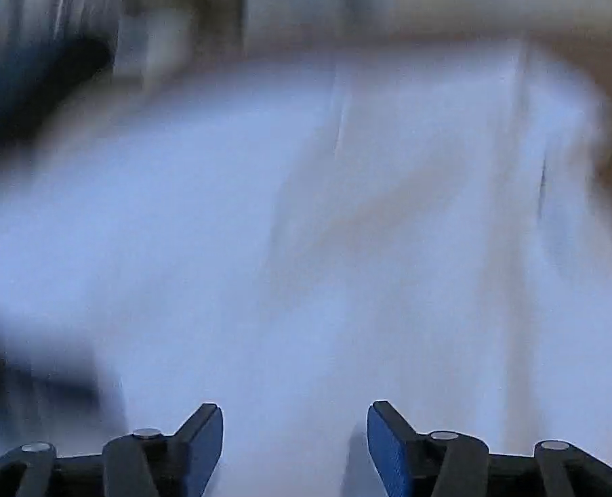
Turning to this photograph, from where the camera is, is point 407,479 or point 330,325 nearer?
point 407,479

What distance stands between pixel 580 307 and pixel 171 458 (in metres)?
0.203

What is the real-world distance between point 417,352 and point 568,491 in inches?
5.11

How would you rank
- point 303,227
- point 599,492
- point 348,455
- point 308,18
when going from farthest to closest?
1. point 308,18
2. point 303,227
3. point 348,455
4. point 599,492

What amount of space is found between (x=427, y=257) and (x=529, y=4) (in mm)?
790

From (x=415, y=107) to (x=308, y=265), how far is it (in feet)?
0.696

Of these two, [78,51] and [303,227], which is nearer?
[303,227]

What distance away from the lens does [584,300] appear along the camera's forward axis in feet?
0.725

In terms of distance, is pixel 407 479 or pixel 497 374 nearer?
pixel 407 479

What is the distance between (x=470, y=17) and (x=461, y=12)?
19 mm

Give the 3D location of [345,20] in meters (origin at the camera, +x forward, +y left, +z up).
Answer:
(0.964, -0.082, 0.470)

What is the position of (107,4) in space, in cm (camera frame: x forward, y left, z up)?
(122.9, 54.5, 70.3)

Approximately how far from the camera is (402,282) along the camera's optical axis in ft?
0.788

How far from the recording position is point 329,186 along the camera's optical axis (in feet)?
1.121

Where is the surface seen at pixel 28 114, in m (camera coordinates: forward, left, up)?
(0.616, 0.385, 0.197)

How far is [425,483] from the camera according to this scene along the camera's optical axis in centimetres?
9.2

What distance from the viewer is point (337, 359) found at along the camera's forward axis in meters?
0.205

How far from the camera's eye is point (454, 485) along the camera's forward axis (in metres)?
0.075

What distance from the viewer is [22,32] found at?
3.763 ft

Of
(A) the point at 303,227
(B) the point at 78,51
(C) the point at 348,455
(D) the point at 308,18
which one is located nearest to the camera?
(C) the point at 348,455

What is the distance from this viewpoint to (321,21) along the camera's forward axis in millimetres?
1008

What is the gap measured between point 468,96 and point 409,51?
0.814ft

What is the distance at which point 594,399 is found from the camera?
0.177 m
